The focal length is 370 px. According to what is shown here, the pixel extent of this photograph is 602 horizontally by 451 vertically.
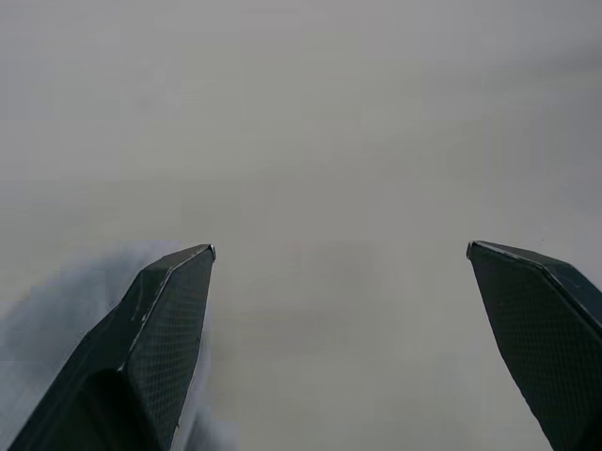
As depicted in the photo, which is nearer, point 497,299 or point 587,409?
point 587,409

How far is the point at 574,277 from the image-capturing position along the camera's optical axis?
0.067m

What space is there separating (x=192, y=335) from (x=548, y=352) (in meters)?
0.071

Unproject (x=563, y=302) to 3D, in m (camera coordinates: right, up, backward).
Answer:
(0.045, -0.013, -0.063)

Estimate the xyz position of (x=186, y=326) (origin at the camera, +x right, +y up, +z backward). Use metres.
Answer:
(-0.024, -0.022, -0.078)

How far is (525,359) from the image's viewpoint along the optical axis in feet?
0.244

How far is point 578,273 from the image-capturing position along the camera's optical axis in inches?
2.69

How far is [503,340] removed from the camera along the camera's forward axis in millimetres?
83

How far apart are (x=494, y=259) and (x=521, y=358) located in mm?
23

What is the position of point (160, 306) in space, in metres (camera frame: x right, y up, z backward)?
(-0.025, -0.015, -0.065)

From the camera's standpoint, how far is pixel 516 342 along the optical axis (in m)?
0.077

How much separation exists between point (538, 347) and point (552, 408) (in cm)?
1.1

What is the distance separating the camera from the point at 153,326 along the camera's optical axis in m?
0.063

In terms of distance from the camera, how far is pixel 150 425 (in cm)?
6.0

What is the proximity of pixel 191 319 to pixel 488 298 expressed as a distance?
0.071 m

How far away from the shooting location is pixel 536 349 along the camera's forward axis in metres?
0.071

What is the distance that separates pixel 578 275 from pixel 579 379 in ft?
0.061

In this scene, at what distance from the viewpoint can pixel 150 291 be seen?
0.067 metres
